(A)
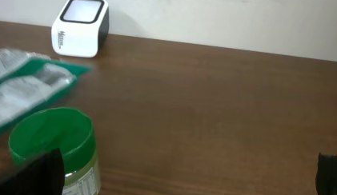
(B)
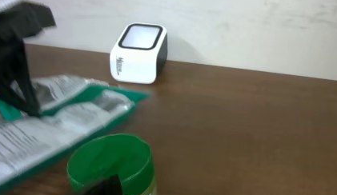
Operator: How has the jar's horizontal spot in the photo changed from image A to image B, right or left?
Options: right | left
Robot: right
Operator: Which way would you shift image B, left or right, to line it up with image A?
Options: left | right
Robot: left
